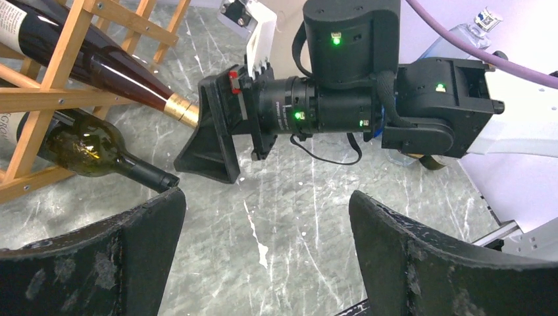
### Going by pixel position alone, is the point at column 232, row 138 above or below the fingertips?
In the photo, the point at column 232, row 138 is above the fingertips.

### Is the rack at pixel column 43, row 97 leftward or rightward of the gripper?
The rack at pixel column 43, row 97? left.

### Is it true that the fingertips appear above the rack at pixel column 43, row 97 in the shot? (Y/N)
N.

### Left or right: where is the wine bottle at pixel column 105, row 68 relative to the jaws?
Confirmed: left.

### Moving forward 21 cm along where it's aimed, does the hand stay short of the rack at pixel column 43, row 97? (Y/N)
N

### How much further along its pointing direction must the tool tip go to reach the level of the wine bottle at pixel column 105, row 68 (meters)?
0.206 m along the approach axis.

